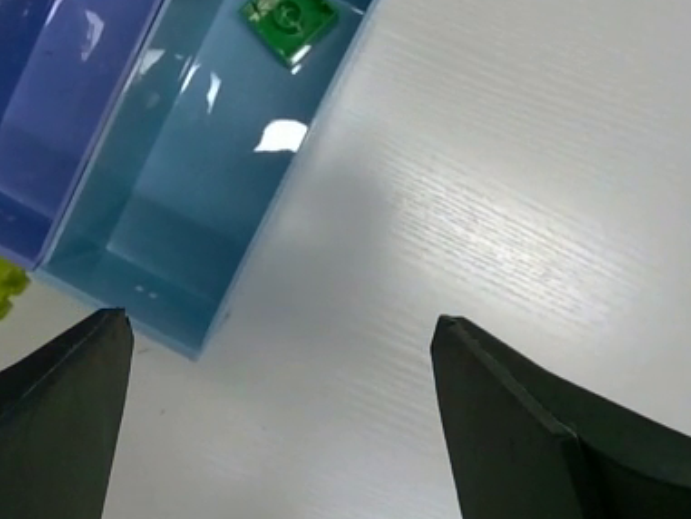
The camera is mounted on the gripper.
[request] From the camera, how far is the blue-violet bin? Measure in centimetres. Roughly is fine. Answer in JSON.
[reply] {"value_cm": 33}
